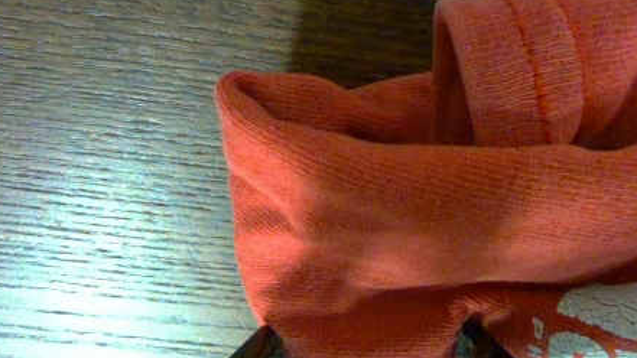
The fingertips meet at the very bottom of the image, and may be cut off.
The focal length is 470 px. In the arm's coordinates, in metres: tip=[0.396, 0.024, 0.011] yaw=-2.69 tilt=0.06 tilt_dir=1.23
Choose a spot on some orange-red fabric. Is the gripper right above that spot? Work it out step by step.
Orange-red fabric: at (564, 189)
Spot straight below the gripper: (369, 348)
Gap right in the image ≈ 0.029 m
Gap up in the image ≈ 0.041 m
Image right, in the arm's axes = (cos(yaw), sin(yaw)) = (cos(-2.69), sin(-2.69)) = (-0.900, -0.436)
Image up, in the arm's axes = (-sin(yaw), cos(yaw)) = (0.436, -0.900)
Move = gap right × image right + gap up × image up = 0.029 × (-0.900, -0.436) + 0.041 × (0.436, -0.900) = (-0.008, -0.050) m
New position = tip + move = (0.396, 0.024) + (-0.008, -0.050) = (0.388, -0.026) m
Distance to move = √((-0.008)² + (-0.050)²) = 0.051 m
Lined up (within 0.02 m)? 0.051 ≥ 0.02, so no
